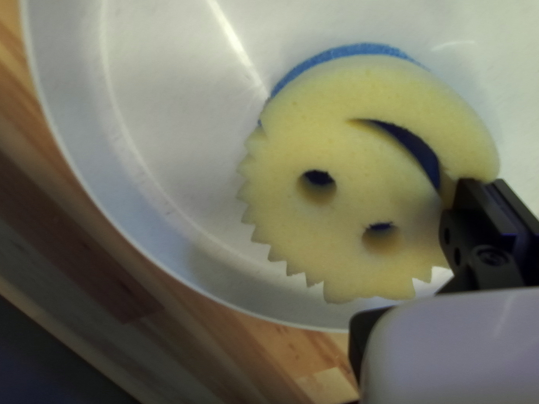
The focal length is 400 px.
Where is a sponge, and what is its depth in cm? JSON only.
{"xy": [338, 192], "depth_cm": 16.0}
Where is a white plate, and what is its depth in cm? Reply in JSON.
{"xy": [159, 70], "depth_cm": 16.8}
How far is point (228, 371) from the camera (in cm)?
28.5
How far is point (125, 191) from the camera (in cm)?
18.8
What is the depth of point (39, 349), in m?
0.28
